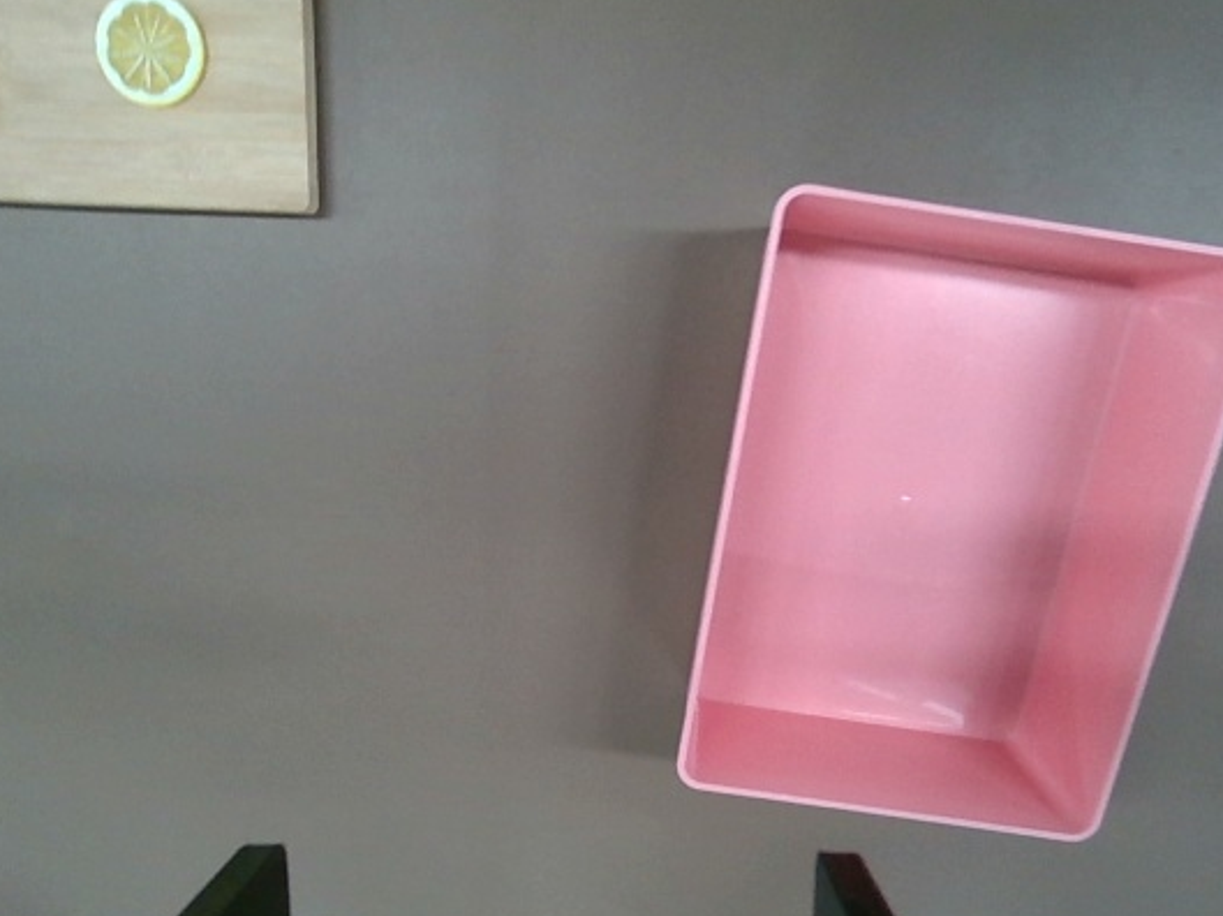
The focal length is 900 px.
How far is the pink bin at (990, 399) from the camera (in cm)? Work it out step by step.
Actual size ≈ 25.1 cm
Edge pixels: (726, 477), (1184, 557)
Size in pixels = √((1184 − 726)² + (557 − 477)²) = 465 px
Depth = focal length × actual size / size in pixels = 900 × 25.1 / 465 = 48.6 cm
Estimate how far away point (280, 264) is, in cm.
53.5
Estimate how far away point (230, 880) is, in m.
0.134
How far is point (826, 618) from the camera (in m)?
0.579
